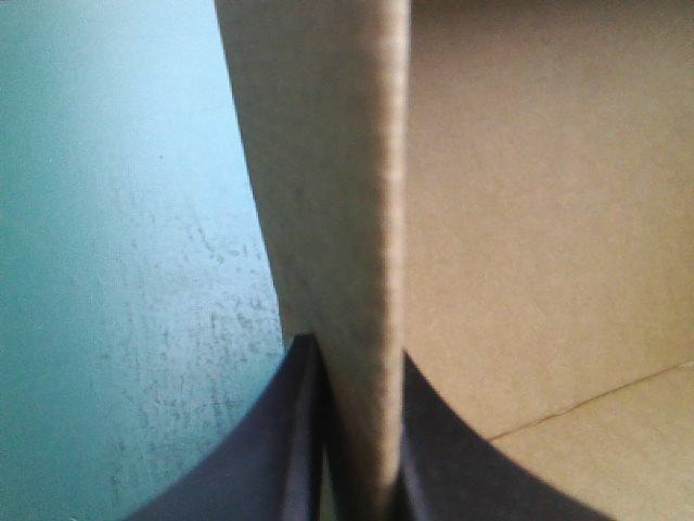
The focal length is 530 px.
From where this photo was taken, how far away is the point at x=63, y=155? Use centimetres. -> 41.1 centimetres
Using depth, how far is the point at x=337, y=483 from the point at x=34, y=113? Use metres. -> 0.418 metres
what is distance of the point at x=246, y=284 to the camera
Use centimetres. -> 39.5 centimetres
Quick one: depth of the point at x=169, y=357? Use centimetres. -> 36.2 centimetres
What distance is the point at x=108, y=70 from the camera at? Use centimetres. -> 45.7 centimetres
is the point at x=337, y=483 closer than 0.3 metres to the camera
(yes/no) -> Yes
